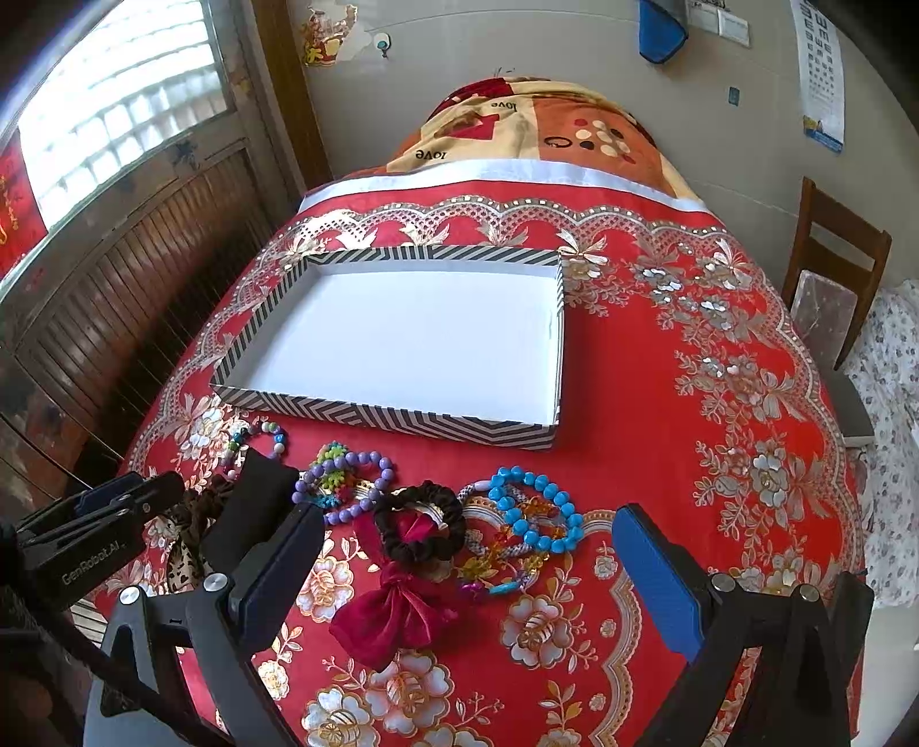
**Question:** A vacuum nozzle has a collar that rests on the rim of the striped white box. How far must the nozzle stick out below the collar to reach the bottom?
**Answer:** 4 cm

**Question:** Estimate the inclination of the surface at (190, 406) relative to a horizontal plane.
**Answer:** 0°

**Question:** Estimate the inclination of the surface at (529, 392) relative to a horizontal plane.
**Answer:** 1°

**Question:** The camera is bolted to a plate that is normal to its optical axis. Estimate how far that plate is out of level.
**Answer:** 41°

